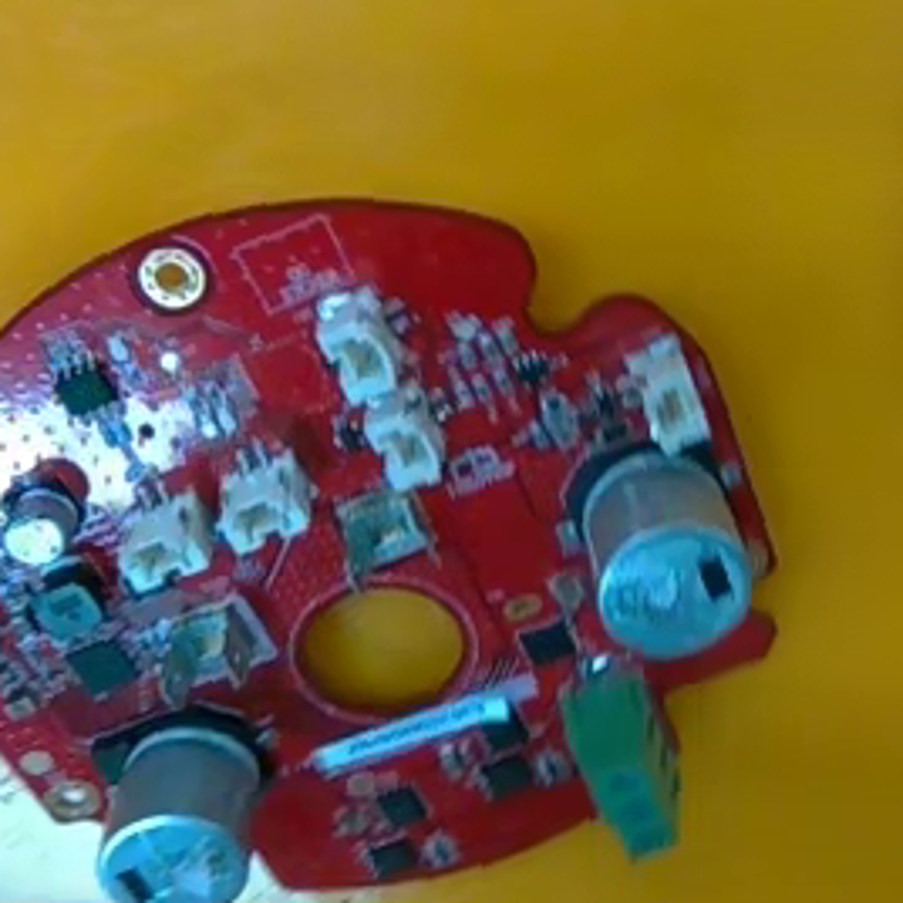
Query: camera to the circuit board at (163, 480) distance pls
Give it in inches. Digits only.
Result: 5.5
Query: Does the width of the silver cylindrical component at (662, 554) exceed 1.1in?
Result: no
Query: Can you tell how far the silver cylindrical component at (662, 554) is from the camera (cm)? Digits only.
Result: 13.1
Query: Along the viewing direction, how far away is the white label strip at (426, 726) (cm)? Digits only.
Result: 15.8
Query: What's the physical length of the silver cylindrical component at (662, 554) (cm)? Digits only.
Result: 2.1
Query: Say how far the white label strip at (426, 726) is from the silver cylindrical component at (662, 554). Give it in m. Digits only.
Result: 0.045
